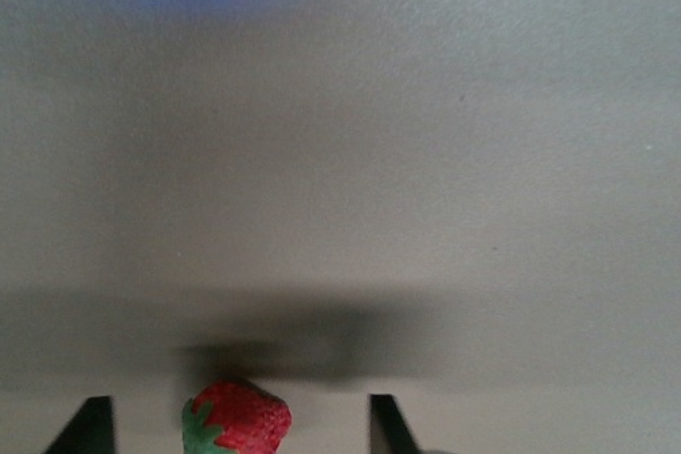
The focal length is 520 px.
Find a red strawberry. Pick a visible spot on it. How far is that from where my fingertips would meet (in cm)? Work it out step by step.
Where the fingertips would meet: at (241, 413), depth ≈ 16.4 cm
Red strawberry: at (235, 423), depth ≈ 15.8 cm
Forward = object depth - fingertip depth = 15.8 - 16.4 = -0.6 cm
Right of the fingertips ≈ -0.1 cm
Down from the fingertips ≈ 0.1 cm
Distance = √(forward² + right² + down²) = √((-0.6)² + (-0.1)² + 0.1²) = 0.6 cm
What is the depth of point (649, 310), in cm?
16.1
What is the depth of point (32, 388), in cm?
17.9
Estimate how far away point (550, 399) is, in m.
0.178
